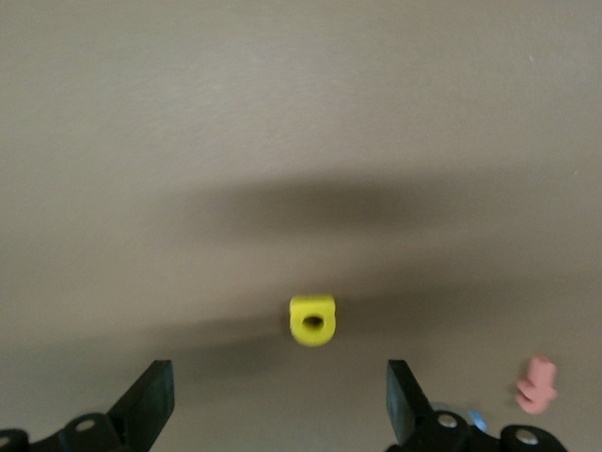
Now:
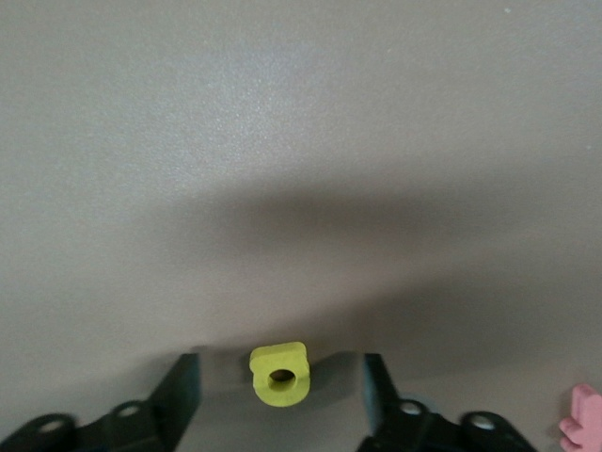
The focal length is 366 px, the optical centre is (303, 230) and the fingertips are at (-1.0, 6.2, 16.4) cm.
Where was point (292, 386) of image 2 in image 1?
[321, 329]
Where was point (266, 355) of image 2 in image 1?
[304, 303]
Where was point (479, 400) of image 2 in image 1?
[458, 360]
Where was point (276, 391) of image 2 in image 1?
[307, 332]
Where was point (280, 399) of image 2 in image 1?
[311, 340]
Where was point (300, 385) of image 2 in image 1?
[327, 329]
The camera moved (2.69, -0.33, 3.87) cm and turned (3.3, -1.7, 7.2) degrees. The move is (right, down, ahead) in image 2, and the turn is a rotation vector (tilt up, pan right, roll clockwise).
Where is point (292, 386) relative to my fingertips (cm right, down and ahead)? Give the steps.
Same point in image 1: (321, 329)
Lens distortion: small
Corrected for the turn = (321, 329) rotated by (-3.3, 1.7, -7.2) degrees = (346, 348)
Parallax in x = 346 - 292 = 54 px
Pixels from centre = 346 - 303 = 43 px
Depth = (focal length * move right - pixels from centre * move ahead) / parallax = (366 * 2.69 - 43 * 3.87) / 54 = (984.54 - 166.41) / 54 = 818.13 / 54 = 15.2 cm
Right of the camera = (x - centre x) * depth / focal length = (292 - 303) * 15.2 / 366 = -0.5 cm
Down from the camera = (y - centre y) * depth / focal length = (386 - 230) * 15.2 / 366 = 6.5 cm
From the fingertips = (right, down, depth) - fingertips = (-0.5, 6.5, 15.2) - (-1.0, 6.2, 16.4) = (0.5, 0.3, -1.2) cm
Would the fingertips close on that exact spot? yes
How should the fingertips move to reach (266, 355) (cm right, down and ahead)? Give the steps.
Same point in image 1: (304, 303)
Lens distortion: small
Corrected for the turn = (304, 303) rotated by (-3.3, 1.7, -7.2) degrees = (326, 324)
Parallax in x = 326 - 266 = 60 px
Pixels from centre = 326 - 303 = 23 px
Depth = (focal length * move right - pixels from centre * move ahead) / parallax = (366 * 2.69 - 23 * 3.87) / 60 = (984.54 - 89.01) / 60 = 895.53 / 60 = 14.9 cm
Right of the camera = (x - centre x) * depth / focal length = (266 - 303) * 14.9 / 366 = -1.5 cm
Down from the camera = (y - centre y) * depth / focal length = (355 - 230) * 14.9 / 366 = 5.1 cm
From the fingertips = (right, down, depth) - fingertips = (-1.5, 5.1, 14.9) - (-1.0, 6.2, 16.4) = (-0.5, -1.1, -1.5) cm
Would the fingertips close on that exact spot? maybe
